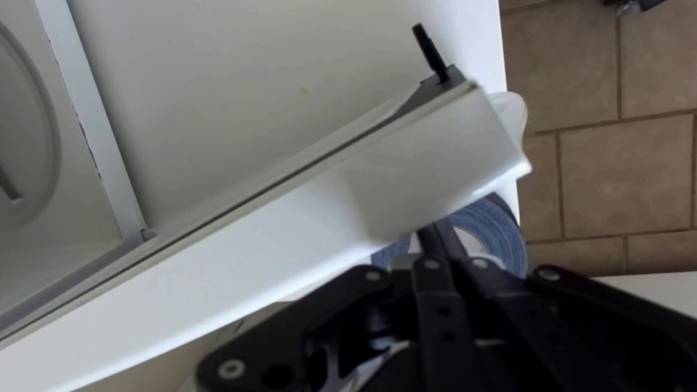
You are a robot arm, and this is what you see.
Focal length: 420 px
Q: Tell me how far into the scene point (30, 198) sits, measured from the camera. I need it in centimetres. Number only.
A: 50.2
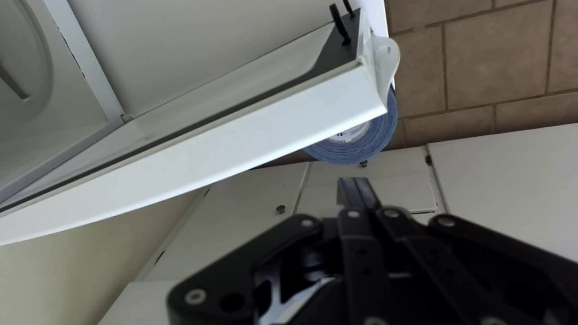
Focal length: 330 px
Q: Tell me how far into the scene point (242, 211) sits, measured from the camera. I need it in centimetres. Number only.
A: 116.0
